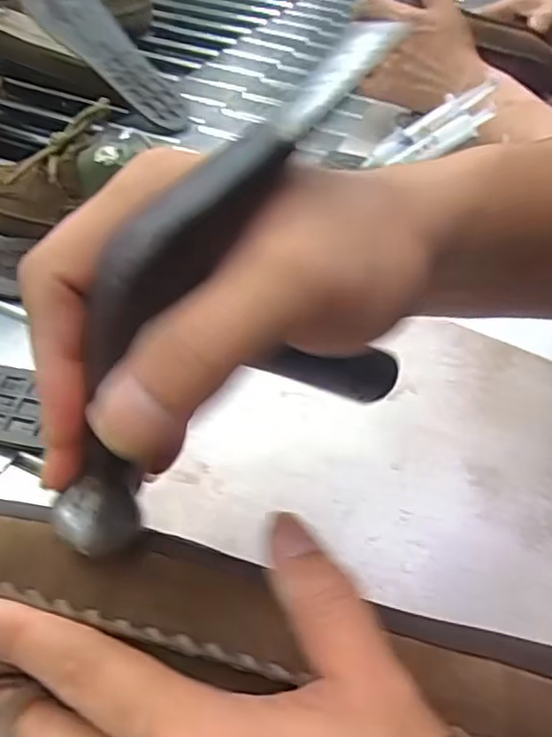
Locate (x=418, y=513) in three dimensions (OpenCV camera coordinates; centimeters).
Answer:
(7.5, 7.6, 33.4)

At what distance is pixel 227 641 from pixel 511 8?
2.473 feet

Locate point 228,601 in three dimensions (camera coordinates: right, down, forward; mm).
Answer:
(-15, 74, 200)

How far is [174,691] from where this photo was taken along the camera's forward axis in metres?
0.173

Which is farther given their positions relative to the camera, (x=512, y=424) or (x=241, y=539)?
(x=512, y=424)

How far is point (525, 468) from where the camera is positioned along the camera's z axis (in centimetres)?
36.4

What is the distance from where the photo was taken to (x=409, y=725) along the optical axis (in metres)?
0.173

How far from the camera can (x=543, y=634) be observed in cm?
30.1

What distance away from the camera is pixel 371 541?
0.320 meters

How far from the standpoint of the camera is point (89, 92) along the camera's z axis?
798mm

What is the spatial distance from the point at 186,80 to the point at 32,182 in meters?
0.433

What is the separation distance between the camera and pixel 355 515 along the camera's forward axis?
0.329 meters

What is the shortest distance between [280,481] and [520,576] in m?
0.127

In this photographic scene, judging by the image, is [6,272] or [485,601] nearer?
[485,601]

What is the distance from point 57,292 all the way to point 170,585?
0.323ft

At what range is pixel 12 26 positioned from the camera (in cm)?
79.9

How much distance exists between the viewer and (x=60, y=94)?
813 mm

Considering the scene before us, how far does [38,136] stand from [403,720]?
745mm

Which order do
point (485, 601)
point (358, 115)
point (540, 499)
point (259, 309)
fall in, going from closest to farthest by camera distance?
point (259, 309)
point (485, 601)
point (540, 499)
point (358, 115)

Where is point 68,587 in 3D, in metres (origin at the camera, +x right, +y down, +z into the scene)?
(-0.065, 0.069, 0.194)

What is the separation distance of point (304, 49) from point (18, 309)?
0.745 metres

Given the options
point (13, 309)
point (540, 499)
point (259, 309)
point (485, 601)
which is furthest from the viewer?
point (13, 309)

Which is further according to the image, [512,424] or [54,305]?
[512,424]
